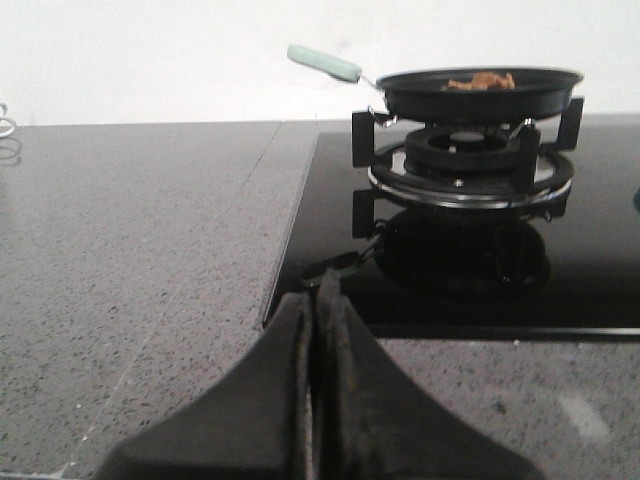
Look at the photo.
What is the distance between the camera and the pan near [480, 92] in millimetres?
approximately 345 millimeters
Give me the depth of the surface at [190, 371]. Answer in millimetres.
approximately 230 millimeters
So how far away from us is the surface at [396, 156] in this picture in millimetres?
approximately 461 millimeters
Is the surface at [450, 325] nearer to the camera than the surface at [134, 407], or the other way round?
the surface at [134, 407]
